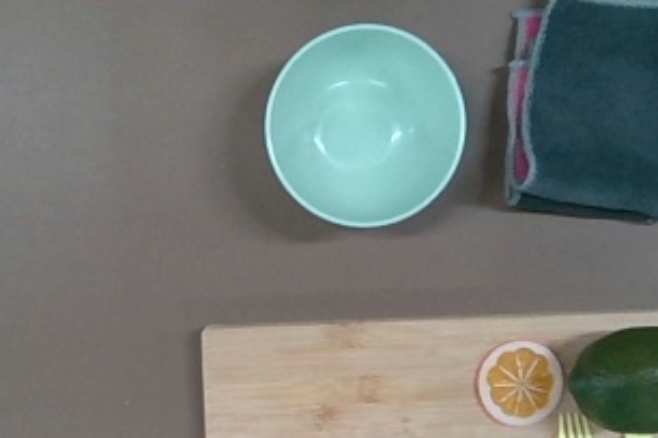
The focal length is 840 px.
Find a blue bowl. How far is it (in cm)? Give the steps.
Position in the image: (366, 108)
Opposite edges: (294, 196), (436, 54)
Span in pixels = √((436 - 294)² + (196 - 54)²) = 201 px
Actual span ≈ 12.0 cm
Distance from the camera = focal length · actual span / span in pixels = 840 · 12.0 / 201 = 50.1 cm
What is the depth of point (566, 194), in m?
0.519
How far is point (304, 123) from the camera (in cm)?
53.2
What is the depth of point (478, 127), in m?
0.551
